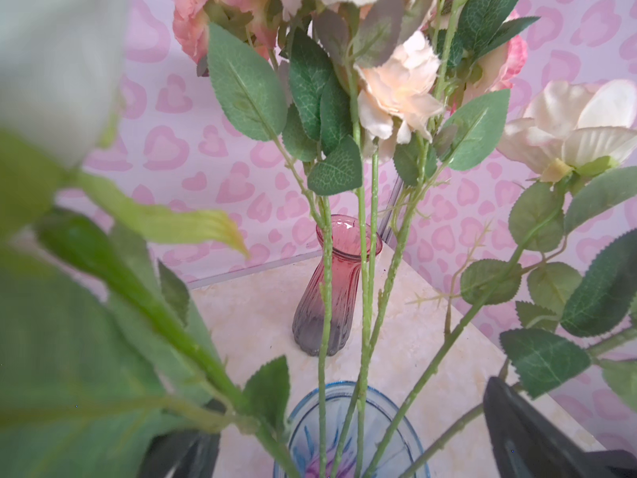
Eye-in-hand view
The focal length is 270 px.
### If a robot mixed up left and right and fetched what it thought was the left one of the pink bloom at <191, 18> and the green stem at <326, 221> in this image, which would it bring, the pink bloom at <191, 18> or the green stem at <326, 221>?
The green stem

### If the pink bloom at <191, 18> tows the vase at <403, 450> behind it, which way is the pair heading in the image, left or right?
Left

